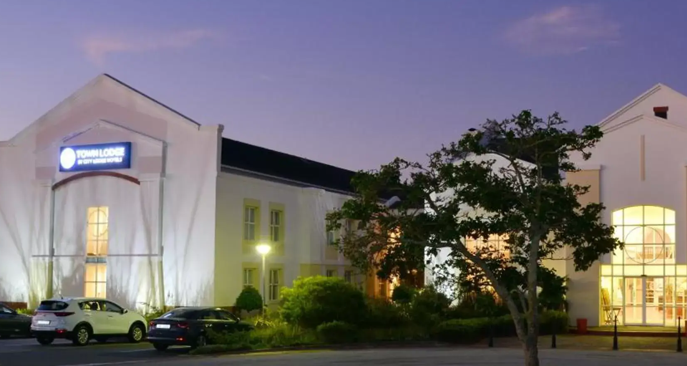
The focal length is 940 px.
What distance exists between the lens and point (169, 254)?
3988 centimetres

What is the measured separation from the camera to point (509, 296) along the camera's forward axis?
54.3ft

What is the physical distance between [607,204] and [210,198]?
1611 cm

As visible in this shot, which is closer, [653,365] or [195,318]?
[653,365]

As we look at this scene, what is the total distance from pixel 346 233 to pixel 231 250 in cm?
2297

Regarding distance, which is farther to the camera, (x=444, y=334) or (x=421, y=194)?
(x=444, y=334)

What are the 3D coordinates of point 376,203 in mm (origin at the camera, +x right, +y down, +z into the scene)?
(599, 362, 16930)

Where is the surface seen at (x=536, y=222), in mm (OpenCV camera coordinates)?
(3321, 679, 16010)

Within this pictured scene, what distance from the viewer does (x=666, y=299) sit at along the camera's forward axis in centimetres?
3656

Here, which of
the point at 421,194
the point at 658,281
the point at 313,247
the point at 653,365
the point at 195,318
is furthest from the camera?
the point at 313,247

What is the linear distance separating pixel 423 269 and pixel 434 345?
13.1 meters

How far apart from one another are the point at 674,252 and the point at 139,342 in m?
20.4

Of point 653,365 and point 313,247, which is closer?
point 653,365

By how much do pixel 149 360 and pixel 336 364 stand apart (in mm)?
5169

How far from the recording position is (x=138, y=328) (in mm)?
32403

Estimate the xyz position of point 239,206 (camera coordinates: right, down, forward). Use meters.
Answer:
(-4.37, 0.99, 40.72)

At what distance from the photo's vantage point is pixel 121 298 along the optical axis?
40.4m

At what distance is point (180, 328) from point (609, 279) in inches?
722

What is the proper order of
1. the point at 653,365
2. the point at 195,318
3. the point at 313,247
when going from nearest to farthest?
the point at 653,365
the point at 195,318
the point at 313,247

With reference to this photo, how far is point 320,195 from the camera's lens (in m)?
46.2

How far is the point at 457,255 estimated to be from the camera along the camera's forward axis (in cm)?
1664

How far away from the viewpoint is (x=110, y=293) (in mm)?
40666

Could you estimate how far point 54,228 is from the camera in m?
42.3
